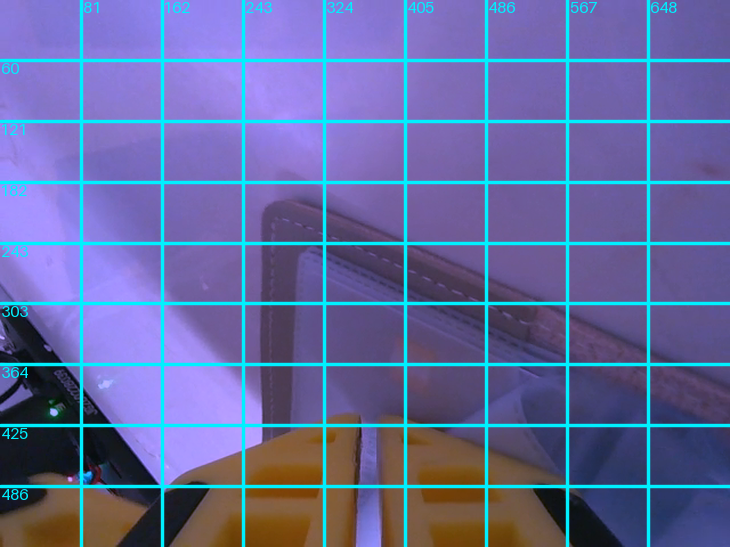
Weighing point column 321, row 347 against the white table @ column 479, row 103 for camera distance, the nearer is the white table @ column 479, row 103.
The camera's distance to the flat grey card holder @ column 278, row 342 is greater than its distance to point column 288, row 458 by 49 millimeters.
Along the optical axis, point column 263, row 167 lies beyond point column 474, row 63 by 37 millimeters.
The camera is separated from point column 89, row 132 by 149 millimeters.
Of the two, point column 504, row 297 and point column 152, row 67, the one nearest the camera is point column 504, row 297.
